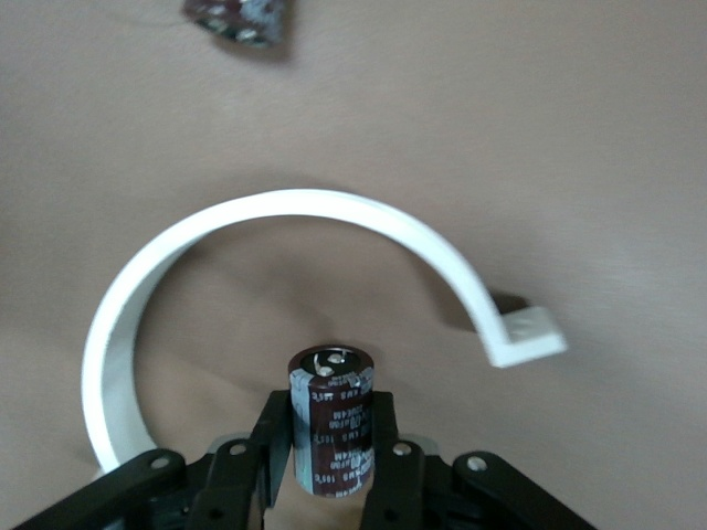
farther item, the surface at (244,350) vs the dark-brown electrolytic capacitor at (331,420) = The surface at (244,350)
